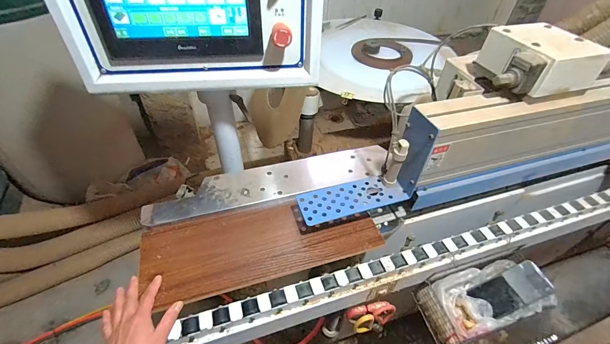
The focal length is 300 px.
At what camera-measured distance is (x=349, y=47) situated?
1.299m

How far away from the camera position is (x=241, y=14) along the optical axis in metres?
0.521

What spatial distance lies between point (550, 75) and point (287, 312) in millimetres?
640

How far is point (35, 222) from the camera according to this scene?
1.429 m

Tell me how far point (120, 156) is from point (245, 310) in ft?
6.220

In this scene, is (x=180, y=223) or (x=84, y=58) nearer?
(x=84, y=58)

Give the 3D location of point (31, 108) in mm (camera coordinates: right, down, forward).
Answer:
(-1306, -303, 1439)

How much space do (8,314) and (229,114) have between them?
62.31 inches

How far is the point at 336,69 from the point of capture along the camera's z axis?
1.157 metres

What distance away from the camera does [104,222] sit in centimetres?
153.3

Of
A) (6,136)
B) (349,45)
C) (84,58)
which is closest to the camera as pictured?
(84,58)

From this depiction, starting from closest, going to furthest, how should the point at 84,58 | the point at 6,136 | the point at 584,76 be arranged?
1. the point at 84,58
2. the point at 584,76
3. the point at 6,136

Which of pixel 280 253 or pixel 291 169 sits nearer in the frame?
pixel 280 253

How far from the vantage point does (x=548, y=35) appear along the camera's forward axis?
1.979ft

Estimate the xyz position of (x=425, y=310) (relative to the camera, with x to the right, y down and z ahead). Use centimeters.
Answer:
(27.4, 31.5, 68.7)

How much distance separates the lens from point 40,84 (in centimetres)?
138.8

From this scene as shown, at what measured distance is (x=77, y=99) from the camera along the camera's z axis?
5.150ft

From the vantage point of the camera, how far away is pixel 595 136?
0.737 meters

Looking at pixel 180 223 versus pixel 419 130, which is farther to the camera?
pixel 180 223

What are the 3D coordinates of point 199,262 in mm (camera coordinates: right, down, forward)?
(-203, 173, 581)

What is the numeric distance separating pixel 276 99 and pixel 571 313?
1.822 m

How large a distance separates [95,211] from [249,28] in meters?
1.421

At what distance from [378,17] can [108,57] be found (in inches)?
54.67
